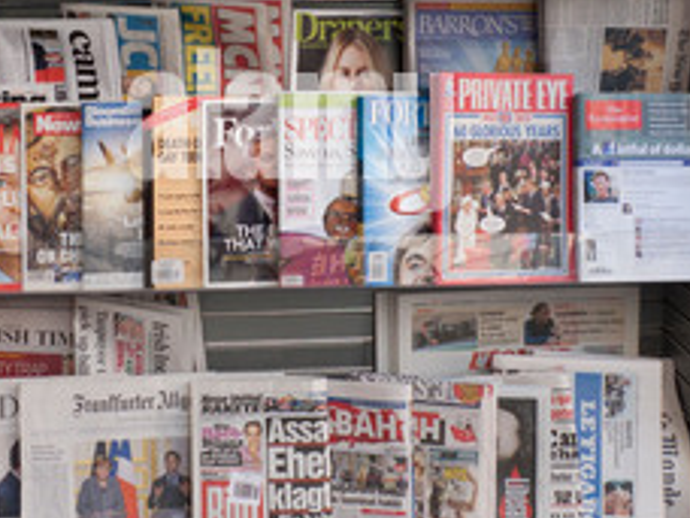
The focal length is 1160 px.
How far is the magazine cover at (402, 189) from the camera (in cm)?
202.3
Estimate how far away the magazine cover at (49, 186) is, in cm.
199.7
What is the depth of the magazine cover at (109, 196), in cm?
199.3
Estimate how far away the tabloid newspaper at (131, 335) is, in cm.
215.6
